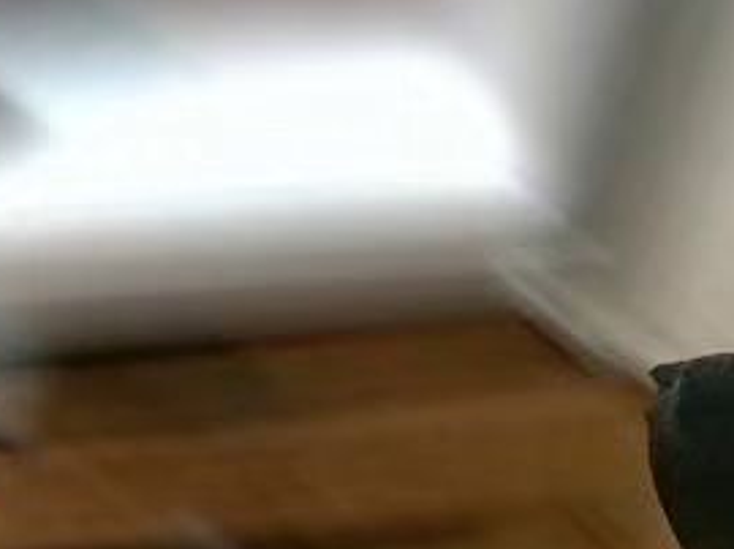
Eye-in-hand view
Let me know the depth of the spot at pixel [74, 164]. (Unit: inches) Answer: 12.0 in
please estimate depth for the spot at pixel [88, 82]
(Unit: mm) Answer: 337 mm
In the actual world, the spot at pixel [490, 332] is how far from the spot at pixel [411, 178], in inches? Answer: 2.0 in
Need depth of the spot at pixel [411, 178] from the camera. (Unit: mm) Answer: 319 mm
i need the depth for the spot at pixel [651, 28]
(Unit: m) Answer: 0.271 m
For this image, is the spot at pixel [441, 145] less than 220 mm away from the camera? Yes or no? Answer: no
